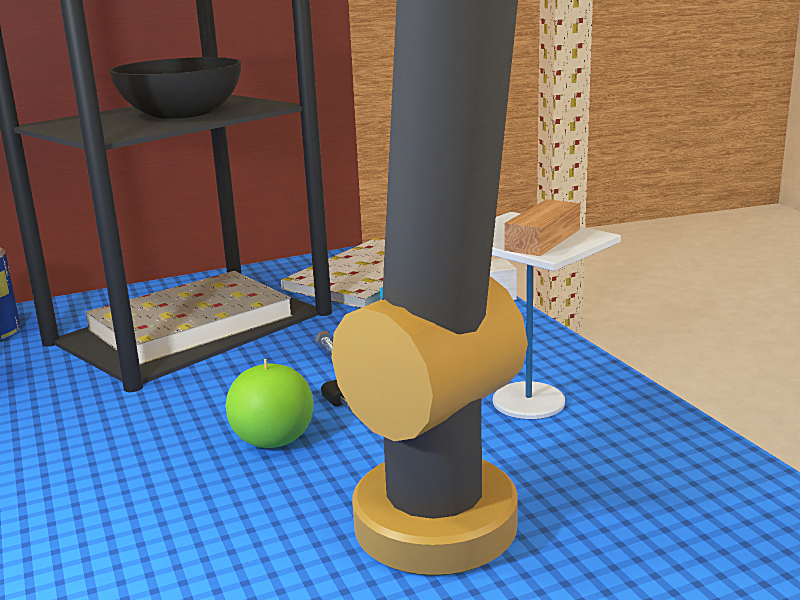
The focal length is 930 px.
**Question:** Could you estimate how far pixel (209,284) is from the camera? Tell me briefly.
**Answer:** About 1.25 m from the camera.

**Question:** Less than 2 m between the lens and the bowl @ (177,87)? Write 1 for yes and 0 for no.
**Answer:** 1

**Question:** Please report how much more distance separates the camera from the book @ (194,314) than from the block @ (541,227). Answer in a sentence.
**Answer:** The book @ (194,314) is farther by 0.32 m.

